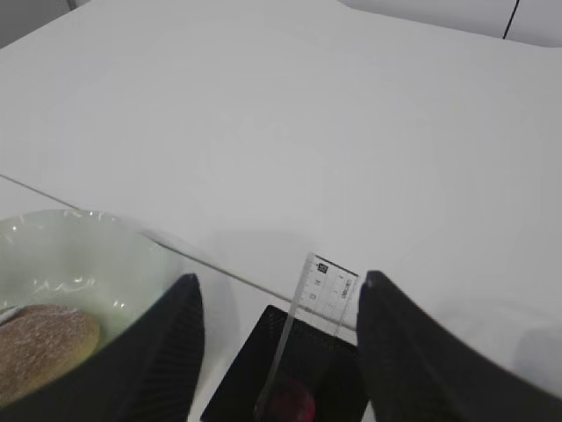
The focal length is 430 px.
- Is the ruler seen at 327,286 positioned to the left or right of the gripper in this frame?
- right
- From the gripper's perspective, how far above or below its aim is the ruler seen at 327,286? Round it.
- 6 cm down
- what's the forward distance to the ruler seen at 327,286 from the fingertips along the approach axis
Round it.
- 9 cm
